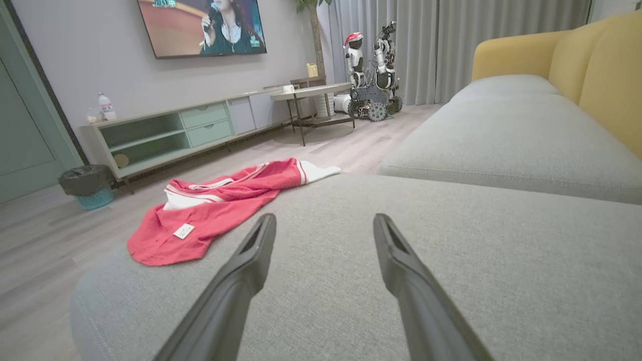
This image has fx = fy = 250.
The long low cabinet at x=165, y=133 is how far from the camera (m)?
around 1.95 meters
How far away from the viewer does point x=518, y=178 sit (m)?
around 0.49 meters
depth of the bottle at x=105, y=106
Answer in m.
around 1.65 meters
